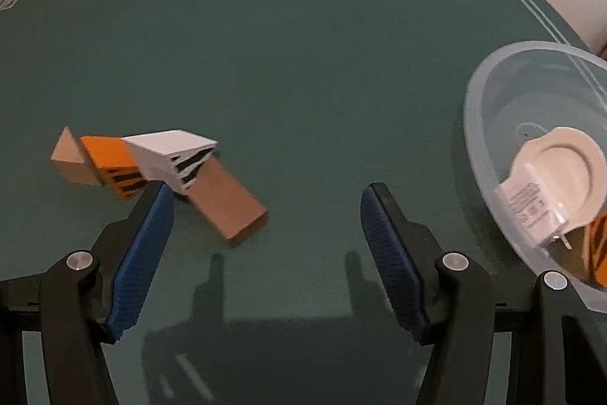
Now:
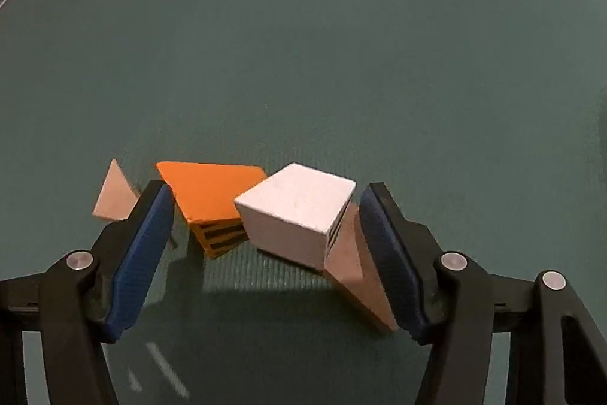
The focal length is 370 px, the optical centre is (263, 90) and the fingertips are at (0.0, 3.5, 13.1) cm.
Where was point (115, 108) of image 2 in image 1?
[74, 100]
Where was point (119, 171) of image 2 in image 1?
[70, 135]
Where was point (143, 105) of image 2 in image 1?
[94, 98]
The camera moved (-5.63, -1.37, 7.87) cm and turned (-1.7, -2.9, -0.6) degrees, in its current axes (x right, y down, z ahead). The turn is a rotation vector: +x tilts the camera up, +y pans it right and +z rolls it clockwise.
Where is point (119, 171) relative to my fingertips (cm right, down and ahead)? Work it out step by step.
In image 1: (70, 135)
Lens distortion: noticeable, but triangulation still works here
Corrected for the turn = (70, 135) rotated by (1.7, 2.9, 0.6) degrees = (93, 121)
Disparity in y = 121 - 171 = -50 px
Pixels from centre = 121 - 90 = 31 px
Depth = (focal length * move down - pixels from centre * move ahead) / disparity = (370 * (-1.37) - 31 * 7.87) / (-50) = (-506.9 - 243.97) / (-50) = -750.87 / (-50) = 15.0 cm
Right of the camera ~ -6.3 cm
Down from the camera ~ 3.5 cm
Offset = (right, down, depth) - fingertips = (-6.3, 3.5, 15.0) - (0.0, 3.5, 13.1) = (-6.3, 0.0, 1.9) cm
Between the fingers? no
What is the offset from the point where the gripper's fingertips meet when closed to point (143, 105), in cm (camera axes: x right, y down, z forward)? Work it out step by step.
In image 1: (94, 98)
Lens distortion: too large to triangulate
Depth by eye ~ 21.2 cm
Right of the camera ~ -7.1 cm
Down from the camera ~ 0.9 cm
Offset = (right, down, depth) - fingertips = (-7.1, 0.9, 21.2) - (0.0, 3.5, 13.1) = (-7.1, -2.6, 8.1) cm
Between the fingers? no
